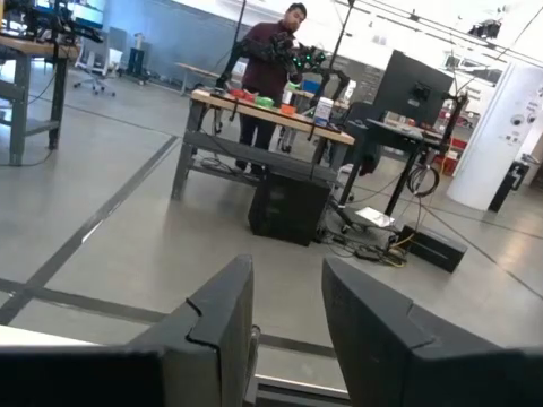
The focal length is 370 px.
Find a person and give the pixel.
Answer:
[261,77]

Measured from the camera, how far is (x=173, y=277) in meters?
1.861

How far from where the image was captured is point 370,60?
5115 millimetres

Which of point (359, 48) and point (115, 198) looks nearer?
point (115, 198)

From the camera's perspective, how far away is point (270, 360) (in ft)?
5.030

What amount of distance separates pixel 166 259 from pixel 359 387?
2.025m

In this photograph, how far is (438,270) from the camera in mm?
2917

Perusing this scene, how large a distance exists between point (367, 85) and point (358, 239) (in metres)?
2.826

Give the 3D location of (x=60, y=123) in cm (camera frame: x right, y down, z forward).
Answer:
(-180.9, -68.4, 304.6)

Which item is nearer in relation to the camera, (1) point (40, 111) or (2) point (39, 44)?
(2) point (39, 44)

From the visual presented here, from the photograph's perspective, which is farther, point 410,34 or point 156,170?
point 410,34

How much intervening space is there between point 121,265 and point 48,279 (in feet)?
1.140

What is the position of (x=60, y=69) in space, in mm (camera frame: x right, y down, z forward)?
(-1666, -1058, 2806)

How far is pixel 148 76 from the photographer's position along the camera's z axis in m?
5.368

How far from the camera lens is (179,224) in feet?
7.919

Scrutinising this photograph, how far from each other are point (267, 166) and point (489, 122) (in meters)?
4.048

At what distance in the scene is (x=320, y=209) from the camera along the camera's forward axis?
2666 mm

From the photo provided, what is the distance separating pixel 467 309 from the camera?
2474mm
